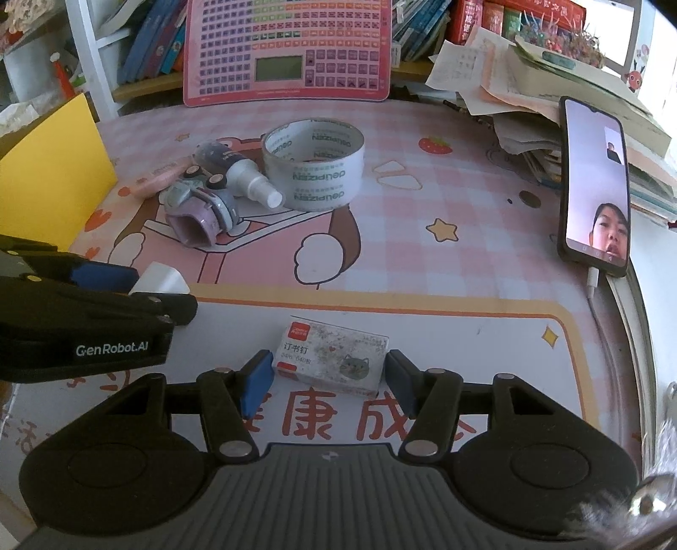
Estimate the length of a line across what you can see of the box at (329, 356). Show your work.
True span ~ 3.0 cm
Opposite edges: (323, 387), (336, 326)
Span in pixels = sqrt((336 - 323)**2 + (387 - 326)**2) = 62 px
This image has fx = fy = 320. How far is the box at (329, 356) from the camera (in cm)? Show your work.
Distance = focal length * true span / span in pixels = 320 * 3.0 / 62 = 15.5 cm
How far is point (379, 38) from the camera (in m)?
0.336
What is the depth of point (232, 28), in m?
0.340
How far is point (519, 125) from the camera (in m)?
0.244
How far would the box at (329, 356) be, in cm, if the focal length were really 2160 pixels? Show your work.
Distance = focal length * true span / span in pixels = 2160 * 3.0 / 62 = 104.5 cm
